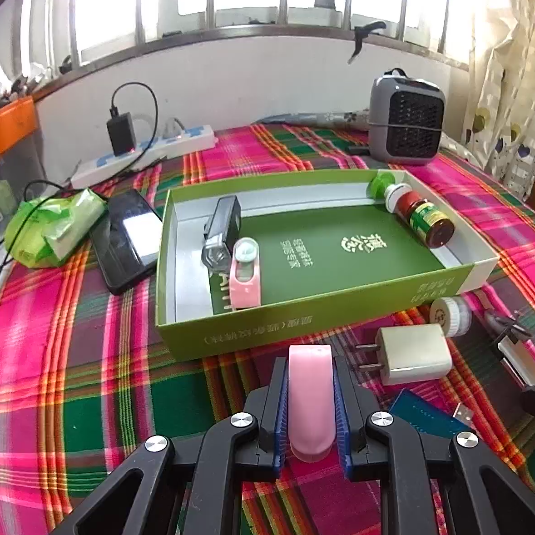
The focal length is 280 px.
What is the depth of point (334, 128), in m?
0.46
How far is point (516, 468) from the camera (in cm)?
10.7
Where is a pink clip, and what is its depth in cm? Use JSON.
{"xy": [245, 253], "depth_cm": 17.2}
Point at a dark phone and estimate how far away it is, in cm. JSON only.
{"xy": [127, 237], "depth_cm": 21.6}
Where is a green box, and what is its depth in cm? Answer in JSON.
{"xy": [362, 265], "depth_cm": 20.6}
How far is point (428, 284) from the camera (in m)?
0.16
